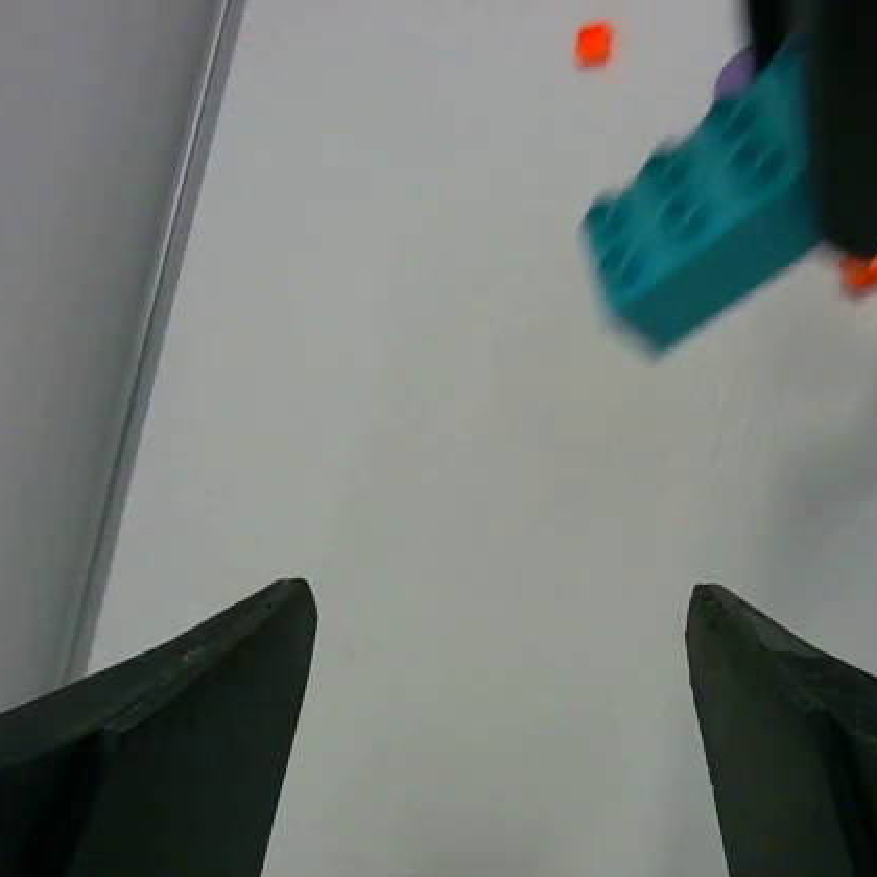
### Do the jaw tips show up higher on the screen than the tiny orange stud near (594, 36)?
no

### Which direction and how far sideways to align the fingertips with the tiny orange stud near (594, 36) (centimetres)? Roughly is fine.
4 centimetres right

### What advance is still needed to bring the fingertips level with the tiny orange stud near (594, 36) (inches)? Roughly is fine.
15 inches

